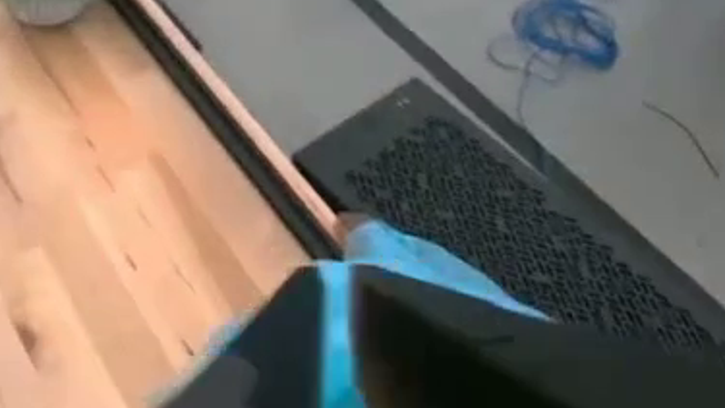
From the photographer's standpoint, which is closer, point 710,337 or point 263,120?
point 710,337

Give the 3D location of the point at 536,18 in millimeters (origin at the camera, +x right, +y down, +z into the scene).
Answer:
(522, -569, 1982)

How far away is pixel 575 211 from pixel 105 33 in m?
0.624

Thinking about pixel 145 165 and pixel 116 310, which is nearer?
pixel 116 310

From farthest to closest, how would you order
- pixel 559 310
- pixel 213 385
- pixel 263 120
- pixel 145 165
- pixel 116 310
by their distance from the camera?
1. pixel 263 120
2. pixel 559 310
3. pixel 145 165
4. pixel 116 310
5. pixel 213 385

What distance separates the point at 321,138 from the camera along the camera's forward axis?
0.851 meters

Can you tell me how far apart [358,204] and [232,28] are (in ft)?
3.848

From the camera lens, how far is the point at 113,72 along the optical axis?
1.996ft

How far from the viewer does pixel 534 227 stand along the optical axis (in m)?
0.836

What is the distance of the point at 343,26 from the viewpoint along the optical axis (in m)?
1.862

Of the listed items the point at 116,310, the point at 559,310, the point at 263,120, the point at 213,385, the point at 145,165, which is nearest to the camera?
the point at 213,385

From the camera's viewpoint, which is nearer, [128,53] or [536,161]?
[128,53]

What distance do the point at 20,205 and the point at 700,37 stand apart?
2102 mm

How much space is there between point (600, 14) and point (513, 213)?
1454 millimetres

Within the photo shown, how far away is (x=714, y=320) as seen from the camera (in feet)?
2.656

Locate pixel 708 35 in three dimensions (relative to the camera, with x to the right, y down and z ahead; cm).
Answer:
(105.4, -52.2, 206.9)

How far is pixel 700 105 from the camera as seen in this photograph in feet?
6.201

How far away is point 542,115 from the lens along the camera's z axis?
69.85 inches

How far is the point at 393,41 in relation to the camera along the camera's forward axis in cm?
185.4

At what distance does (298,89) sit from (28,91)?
114.5 cm

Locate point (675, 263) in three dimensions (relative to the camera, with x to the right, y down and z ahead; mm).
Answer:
(720, 138, 1576)

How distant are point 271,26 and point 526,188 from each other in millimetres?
1180

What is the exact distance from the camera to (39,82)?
58.7cm
